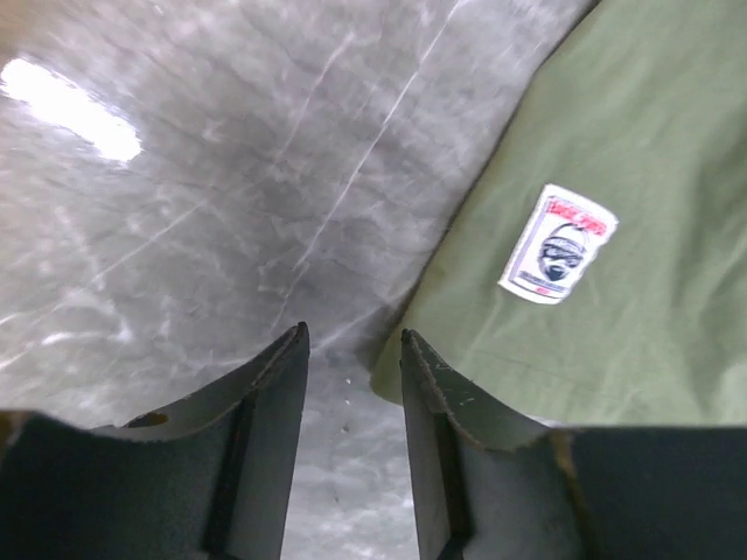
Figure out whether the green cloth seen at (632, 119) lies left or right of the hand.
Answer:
Hmm, right.
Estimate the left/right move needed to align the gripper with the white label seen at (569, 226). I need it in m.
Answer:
Around 0.078 m to the right.
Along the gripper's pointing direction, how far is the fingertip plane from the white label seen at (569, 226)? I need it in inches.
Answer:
Around 1.7 in forward.
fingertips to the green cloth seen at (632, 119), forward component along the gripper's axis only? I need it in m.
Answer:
0.068 m or so.
